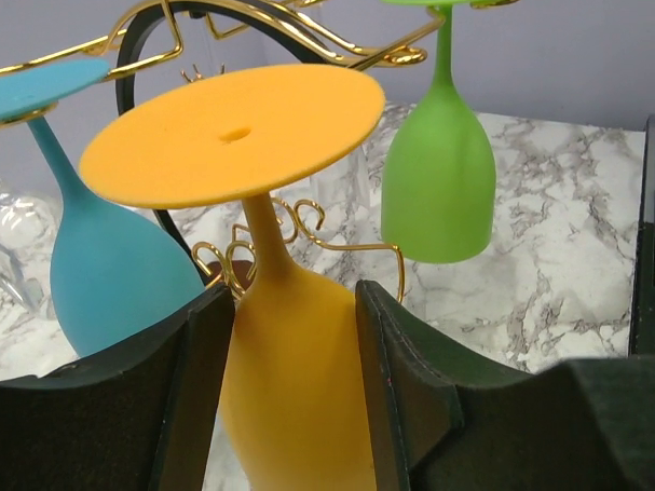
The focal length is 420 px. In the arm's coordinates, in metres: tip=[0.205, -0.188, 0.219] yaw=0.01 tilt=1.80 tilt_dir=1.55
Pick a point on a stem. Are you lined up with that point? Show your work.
Stem: at (274, 261)
Going straight down, the gripper lands at: (293, 290)
Gap right in the image ≈ -0.002 m
Gap up in the image ≈ -0.009 m (as if seen from straight overhead; perspective puts the point's pixel above the landing spot)
Image right, in the arm's axes = (cos(yaw), sin(yaw)) = (cos(0.01), sin(0.01)) = (1.000, 0.010)
Image up, in the arm's axes = (-sin(yaw), cos(yaw)) = (-0.010, 1.000)
Move = gap right × image right + gap up × image up = -0.002 × (1.000, 0.010) + (-0.009) × (-0.010, 1.000) = (-0.002, -0.009) m
Goal = tip + move = (0.205, -0.188) + (-0.002, -0.009) = (0.203, -0.197) m
Length of the move = √((-0.002)² + (-0.009)²) = 0.009 m
Lined up (within 0.02 m)? 0.009 < 0.02, so yes
